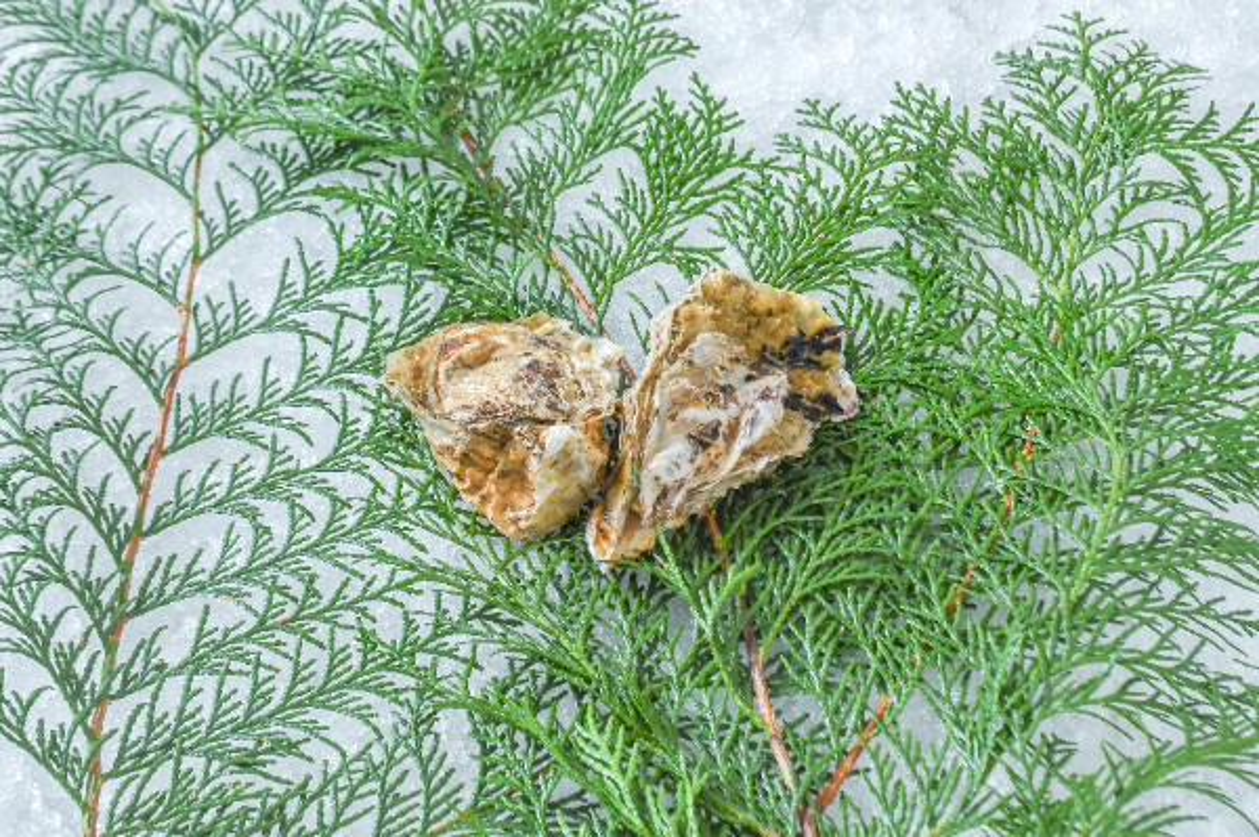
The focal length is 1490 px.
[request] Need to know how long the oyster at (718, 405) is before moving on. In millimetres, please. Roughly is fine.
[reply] about 105 mm
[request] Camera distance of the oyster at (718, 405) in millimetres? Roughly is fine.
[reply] about 471 mm
